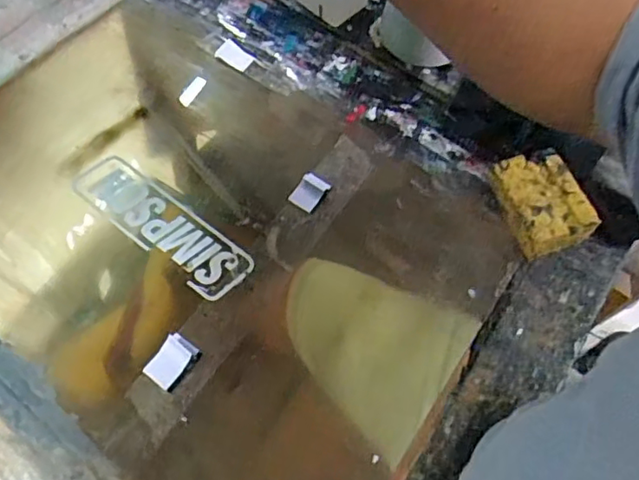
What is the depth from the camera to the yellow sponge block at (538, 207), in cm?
57.8
